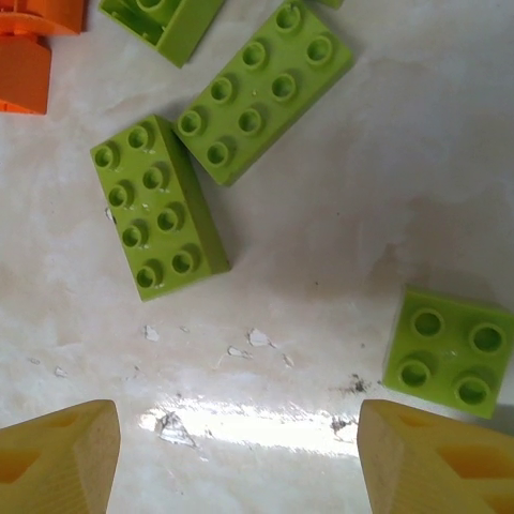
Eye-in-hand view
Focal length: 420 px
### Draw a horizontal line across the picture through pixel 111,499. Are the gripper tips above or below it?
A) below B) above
B

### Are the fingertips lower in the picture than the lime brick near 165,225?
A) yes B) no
A

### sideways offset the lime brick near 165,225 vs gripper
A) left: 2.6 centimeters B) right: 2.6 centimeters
A

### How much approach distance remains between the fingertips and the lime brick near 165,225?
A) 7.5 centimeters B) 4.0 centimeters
A

